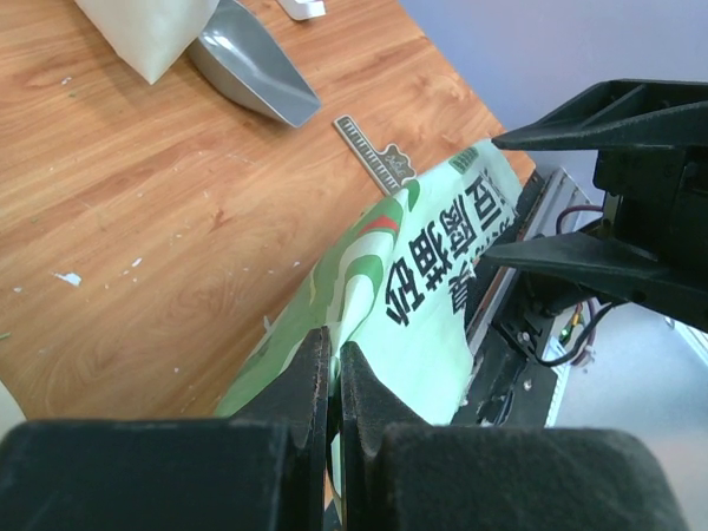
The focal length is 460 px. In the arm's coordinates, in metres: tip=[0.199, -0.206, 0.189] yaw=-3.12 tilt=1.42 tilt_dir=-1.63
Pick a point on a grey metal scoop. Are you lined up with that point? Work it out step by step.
Grey metal scoop: at (234, 52)
Going straight down, the gripper lands at: (335, 344)
Offset right in the picture ~ -0.028 m
Offset up in the picture ~ 0.348 m
Picture right, in the arm's axes = (cos(yaw), sin(yaw)) = (cos(-3.12), sin(-3.12)) = (-1.000, -0.022)
Picture up, in the arm's axes = (-sin(yaw), cos(yaw)) = (0.022, -1.000)
Move = offset right * picture right + offset up * picture up = -0.028 * (-1.000, -0.022) + 0.348 * (0.022, -1.000) = (0.036, -0.347) m
Goal = tip + move = (0.199, -0.206) + (0.036, -0.347) = (0.235, -0.553) m
Distance to move = sqrt(0.036**2 + (-0.347)**2) = 0.349 m
Lined up (within 0.02 m)? 0.349 >= 0.02, so no
